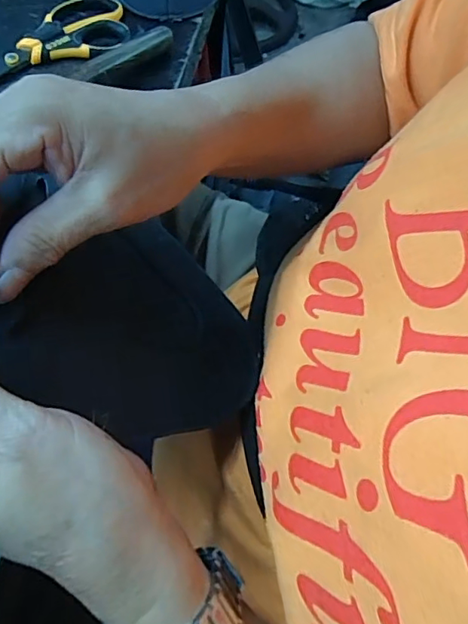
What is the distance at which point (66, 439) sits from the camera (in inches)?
7.22

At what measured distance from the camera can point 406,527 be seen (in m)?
0.175

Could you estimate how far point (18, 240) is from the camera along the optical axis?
0.618ft

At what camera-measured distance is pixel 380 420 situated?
19.2cm

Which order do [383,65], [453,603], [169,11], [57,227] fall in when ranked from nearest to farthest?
1. [453,603]
2. [57,227]
3. [383,65]
4. [169,11]

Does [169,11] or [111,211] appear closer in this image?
[111,211]

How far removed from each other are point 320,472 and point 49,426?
99 millimetres

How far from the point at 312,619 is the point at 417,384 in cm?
9.2

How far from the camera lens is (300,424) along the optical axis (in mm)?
223

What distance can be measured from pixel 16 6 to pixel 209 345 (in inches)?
15.32

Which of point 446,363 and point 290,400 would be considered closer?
point 446,363

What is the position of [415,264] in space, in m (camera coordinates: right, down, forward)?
(0.069, -0.021, 0.214)

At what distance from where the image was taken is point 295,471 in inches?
8.56

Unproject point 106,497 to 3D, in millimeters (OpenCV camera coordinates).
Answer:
(-44, 60, 182)

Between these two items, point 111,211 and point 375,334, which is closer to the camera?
point 111,211

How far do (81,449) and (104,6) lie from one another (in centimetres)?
42.9

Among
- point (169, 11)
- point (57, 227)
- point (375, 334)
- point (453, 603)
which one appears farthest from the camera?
point (169, 11)

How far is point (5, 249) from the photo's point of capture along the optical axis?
0.623 ft

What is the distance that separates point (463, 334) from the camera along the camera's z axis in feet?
0.631

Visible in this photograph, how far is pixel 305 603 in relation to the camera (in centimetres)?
21.2

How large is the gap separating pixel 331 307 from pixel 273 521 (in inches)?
3.56

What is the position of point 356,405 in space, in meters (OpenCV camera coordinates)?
(0.042, 0.031, 0.203)

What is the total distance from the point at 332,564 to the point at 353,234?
0.129 meters
